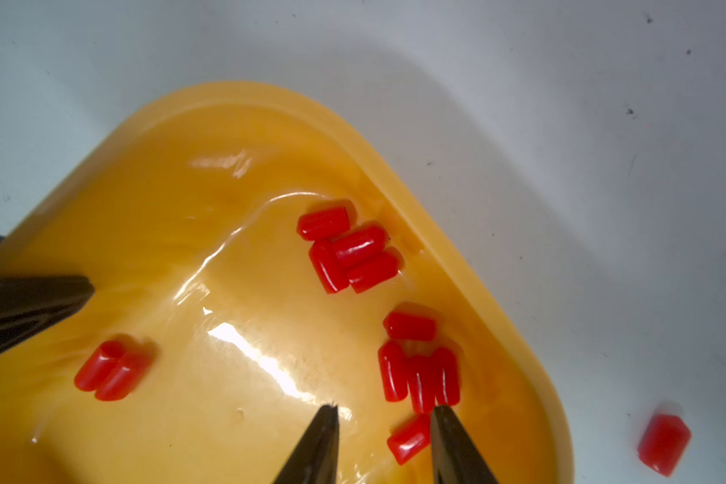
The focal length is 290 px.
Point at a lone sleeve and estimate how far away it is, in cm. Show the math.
Pixel: (664, 445)
Edge pixels: (650, 468), (677, 415)
Apparent span = √((677 − 650)² + (468 − 415)²) = 59 px
Real span ≈ 2.6 cm
Distance from the camera = focal length × real span / apparent span = 290 × 2.6 / 59 = 12.8 cm
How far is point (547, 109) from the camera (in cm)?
13.7
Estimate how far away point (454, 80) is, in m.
0.139
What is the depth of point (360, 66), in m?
0.141
